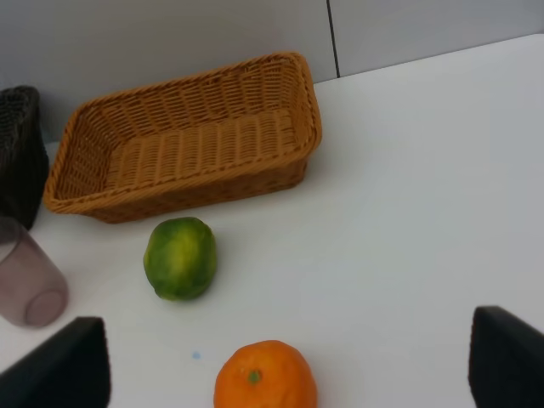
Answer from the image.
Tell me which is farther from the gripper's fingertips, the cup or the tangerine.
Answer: cup
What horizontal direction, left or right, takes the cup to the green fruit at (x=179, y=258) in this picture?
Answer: right
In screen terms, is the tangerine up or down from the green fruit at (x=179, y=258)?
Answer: down
